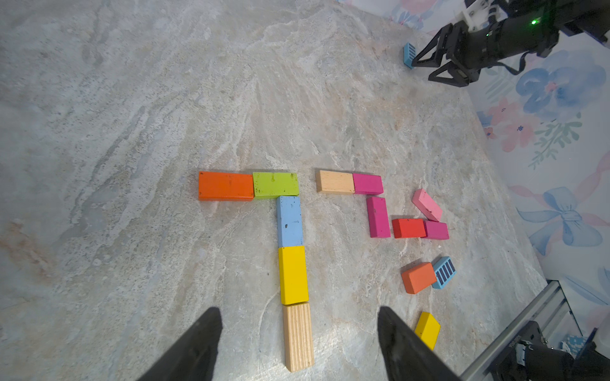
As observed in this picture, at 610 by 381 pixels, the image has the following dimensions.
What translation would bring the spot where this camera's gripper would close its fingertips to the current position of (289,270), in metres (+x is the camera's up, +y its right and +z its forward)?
(-0.034, -0.013, 0.156)

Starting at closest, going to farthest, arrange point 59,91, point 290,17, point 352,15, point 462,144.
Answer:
point 59,91 → point 290,17 → point 352,15 → point 462,144

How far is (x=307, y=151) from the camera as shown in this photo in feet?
1.07

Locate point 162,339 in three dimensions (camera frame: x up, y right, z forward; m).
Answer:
(-0.129, -0.131, 0.201)

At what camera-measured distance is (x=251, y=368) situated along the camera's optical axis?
0.736 feet

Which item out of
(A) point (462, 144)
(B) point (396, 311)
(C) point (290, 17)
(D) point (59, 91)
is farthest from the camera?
(A) point (462, 144)

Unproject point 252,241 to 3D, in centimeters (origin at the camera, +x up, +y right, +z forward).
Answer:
(-5.4, -5.8, 25.8)

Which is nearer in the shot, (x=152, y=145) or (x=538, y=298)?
(x=152, y=145)

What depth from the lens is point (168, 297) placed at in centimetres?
21.2

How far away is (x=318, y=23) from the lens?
419mm

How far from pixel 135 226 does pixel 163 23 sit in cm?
25.3

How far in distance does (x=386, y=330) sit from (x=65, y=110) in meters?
0.33

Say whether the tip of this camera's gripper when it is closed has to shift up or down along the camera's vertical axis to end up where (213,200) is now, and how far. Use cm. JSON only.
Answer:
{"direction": "up", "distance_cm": 4.3}

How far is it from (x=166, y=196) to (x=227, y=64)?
0.20 meters

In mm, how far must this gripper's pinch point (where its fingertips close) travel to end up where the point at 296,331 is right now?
171

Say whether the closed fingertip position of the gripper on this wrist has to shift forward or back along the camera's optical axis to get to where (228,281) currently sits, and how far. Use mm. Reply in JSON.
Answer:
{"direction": "forward", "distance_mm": 141}

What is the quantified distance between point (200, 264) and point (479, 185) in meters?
0.62

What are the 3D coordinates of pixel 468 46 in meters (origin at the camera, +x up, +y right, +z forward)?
(0.257, 0.311, 0.396)

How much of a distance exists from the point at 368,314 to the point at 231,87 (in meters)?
0.35

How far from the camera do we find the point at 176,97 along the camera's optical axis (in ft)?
0.87

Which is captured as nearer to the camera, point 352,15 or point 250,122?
point 250,122

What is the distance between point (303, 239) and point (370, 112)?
0.905ft

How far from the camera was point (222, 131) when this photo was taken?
0.28m

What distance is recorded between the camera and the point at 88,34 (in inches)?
9.58

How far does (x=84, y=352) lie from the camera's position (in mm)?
179

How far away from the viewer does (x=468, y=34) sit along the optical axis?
1.299 ft

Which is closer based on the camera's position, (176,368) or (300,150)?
(176,368)
